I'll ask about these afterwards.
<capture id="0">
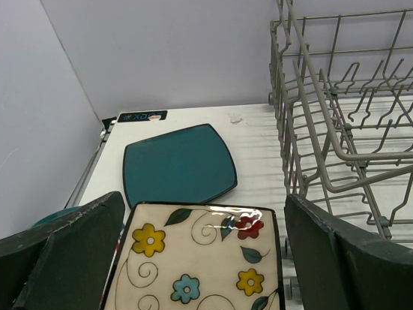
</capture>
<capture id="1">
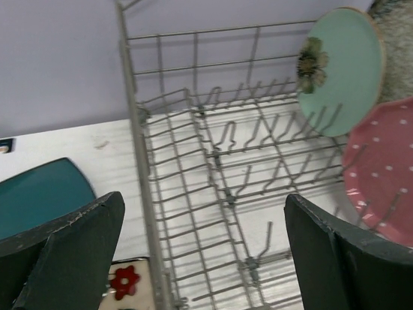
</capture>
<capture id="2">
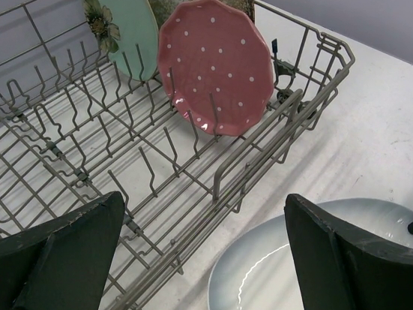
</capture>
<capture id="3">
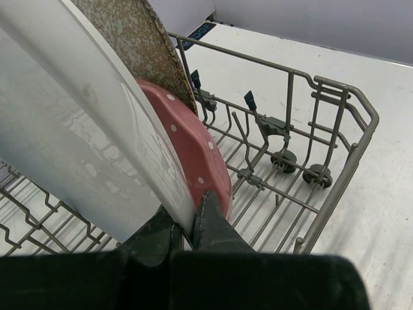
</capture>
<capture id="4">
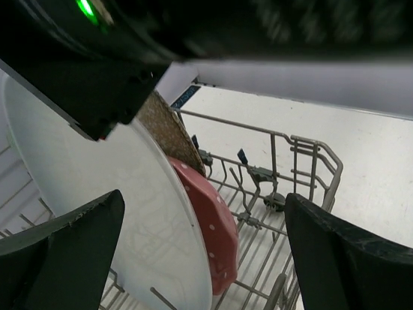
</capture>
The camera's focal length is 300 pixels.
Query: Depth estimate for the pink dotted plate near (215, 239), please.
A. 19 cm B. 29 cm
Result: B. 29 cm
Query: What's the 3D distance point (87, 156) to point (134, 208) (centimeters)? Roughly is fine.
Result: 6 cm
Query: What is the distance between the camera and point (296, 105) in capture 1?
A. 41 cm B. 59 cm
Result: B. 59 cm
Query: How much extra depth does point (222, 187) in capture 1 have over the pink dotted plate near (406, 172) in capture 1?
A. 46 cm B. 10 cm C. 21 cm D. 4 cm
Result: B. 10 cm
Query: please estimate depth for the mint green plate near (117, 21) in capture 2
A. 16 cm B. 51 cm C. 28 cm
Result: B. 51 cm
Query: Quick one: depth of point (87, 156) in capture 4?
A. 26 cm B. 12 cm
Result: A. 26 cm
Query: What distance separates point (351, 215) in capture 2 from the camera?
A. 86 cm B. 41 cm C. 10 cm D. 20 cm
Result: B. 41 cm
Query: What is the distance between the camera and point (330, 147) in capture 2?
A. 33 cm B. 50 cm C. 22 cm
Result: B. 50 cm
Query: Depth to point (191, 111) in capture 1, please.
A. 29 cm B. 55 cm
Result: B. 55 cm
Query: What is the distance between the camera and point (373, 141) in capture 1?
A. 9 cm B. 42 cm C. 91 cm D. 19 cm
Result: B. 42 cm
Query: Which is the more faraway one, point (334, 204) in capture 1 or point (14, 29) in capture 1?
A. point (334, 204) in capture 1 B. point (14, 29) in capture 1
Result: A. point (334, 204) in capture 1
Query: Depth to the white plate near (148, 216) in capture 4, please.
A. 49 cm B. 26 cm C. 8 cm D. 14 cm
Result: B. 26 cm
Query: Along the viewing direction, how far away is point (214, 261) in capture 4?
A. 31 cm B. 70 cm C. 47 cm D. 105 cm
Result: A. 31 cm
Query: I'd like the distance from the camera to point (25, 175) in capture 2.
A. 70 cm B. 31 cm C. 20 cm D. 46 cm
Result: D. 46 cm
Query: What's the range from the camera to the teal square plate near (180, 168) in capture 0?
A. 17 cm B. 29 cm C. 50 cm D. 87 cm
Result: C. 50 cm
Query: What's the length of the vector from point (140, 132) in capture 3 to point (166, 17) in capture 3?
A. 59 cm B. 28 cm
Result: A. 59 cm
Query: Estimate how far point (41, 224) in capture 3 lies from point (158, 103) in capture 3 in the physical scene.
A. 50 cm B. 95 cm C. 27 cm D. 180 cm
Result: C. 27 cm
